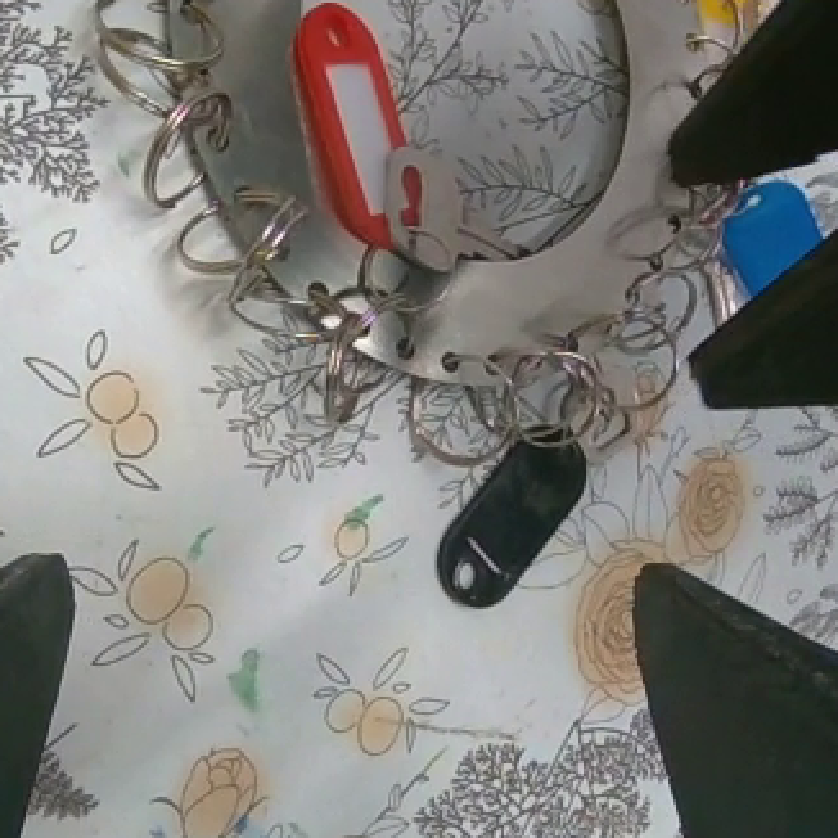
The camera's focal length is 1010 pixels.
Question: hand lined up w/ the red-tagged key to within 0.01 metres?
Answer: No

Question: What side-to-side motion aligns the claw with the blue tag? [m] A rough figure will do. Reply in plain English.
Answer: Estimate: 0.10 metres to the right.

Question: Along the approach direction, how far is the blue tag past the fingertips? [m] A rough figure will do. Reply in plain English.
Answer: About 0.13 metres along the axis.

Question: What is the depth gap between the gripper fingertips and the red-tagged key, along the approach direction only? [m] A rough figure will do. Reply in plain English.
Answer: It's 0.10 metres.

